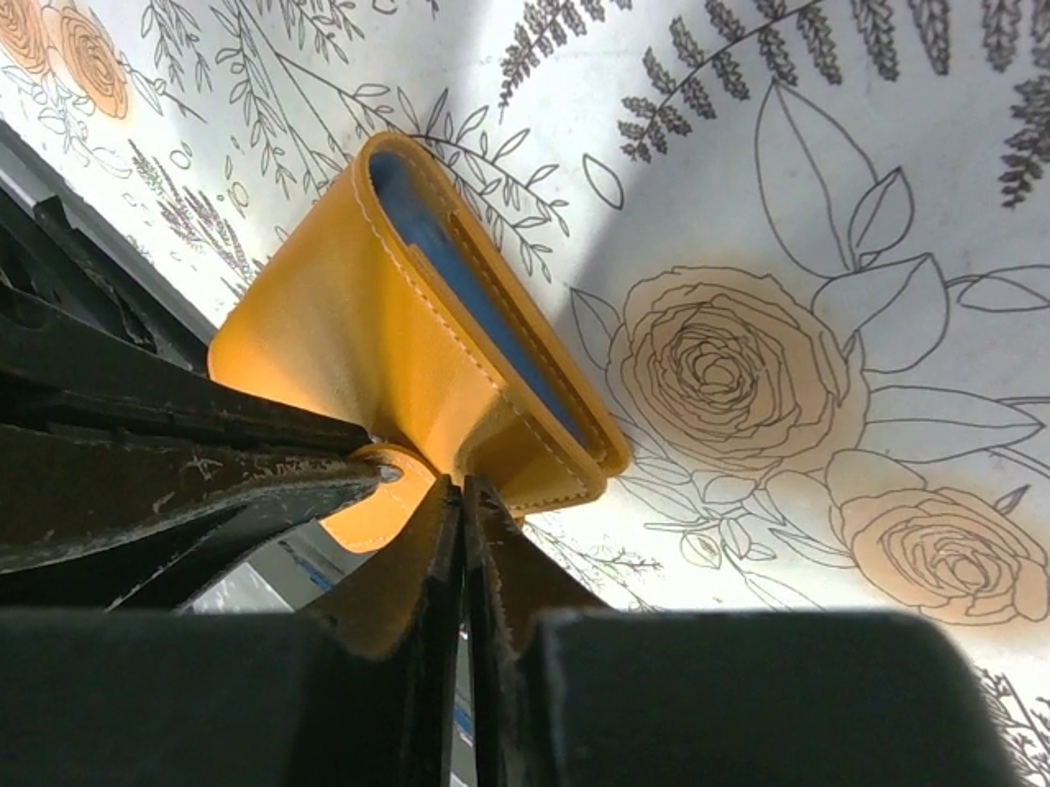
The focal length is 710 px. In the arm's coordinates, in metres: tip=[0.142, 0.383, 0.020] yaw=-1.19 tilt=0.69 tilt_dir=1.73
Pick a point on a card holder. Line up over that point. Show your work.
Card holder: at (386, 332)
Where the gripper would land: (509, 446)
Gap right in the image ≈ -0.017 m
Gap up in the image ≈ 0.034 m
Image right, in the arm's axes = (cos(yaw), sin(yaw)) = (cos(-1.19), sin(-1.19)) = (0.372, -0.928)
Image up, in the arm's axes = (-sin(yaw), cos(yaw)) = (0.928, 0.372)
Move = gap right × image right + gap up × image up = -0.017 × (0.372, -0.928) + 0.034 × (0.928, 0.372) = (0.025, 0.028) m
New position = tip + move = (0.142, 0.383) + (0.025, 0.028) = (0.167, 0.411) m
Distance to move = √(0.025² + 0.028²) = 0.038 m
Lined up already (within 0.02 m)? 0.038 ≥ 0.02, so no
